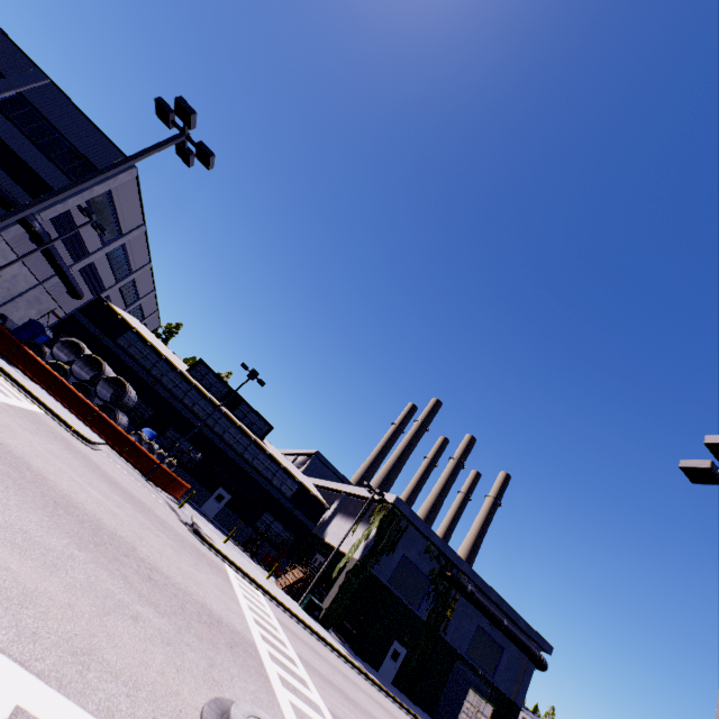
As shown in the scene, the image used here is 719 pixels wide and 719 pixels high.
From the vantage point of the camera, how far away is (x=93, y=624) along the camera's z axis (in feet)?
19.4

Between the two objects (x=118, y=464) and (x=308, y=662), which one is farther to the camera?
(x=118, y=464)

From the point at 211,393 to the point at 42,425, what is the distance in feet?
74.4

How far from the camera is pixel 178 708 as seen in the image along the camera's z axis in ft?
18.6

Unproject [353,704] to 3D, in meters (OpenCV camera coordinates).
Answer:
(-0.25, 13.84, 14.41)

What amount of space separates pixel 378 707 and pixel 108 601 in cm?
1759

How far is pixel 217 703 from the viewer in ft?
21.4

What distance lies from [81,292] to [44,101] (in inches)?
571

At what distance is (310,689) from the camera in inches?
468

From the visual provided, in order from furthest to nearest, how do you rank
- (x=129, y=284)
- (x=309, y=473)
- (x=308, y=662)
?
(x=309, y=473)
(x=129, y=284)
(x=308, y=662)

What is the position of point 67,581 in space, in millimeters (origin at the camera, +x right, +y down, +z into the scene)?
(-5211, 3966, 6426)

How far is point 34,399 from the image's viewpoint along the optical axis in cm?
1845

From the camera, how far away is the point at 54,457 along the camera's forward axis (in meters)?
12.5

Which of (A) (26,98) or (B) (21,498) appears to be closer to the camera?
(B) (21,498)

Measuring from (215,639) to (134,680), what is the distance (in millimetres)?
4528

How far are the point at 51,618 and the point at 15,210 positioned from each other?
33.1ft

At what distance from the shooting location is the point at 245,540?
32938 mm

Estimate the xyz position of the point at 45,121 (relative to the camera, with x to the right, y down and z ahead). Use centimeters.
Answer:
(-2231, -1688, 2555)

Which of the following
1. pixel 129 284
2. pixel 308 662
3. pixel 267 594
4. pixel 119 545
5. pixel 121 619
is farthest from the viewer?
pixel 129 284

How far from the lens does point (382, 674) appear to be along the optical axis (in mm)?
27625

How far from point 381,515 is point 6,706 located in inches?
1142

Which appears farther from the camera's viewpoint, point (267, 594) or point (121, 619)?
point (267, 594)

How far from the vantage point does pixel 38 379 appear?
74.3ft
